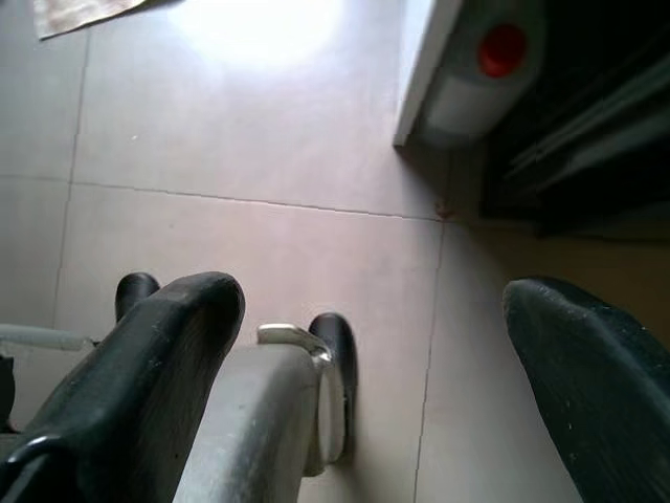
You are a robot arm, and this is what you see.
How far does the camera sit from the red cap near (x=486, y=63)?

The red cap near (x=486, y=63) sits about 38.0 centimetres away.

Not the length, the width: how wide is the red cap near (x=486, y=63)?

4.1 centimetres, roughly.

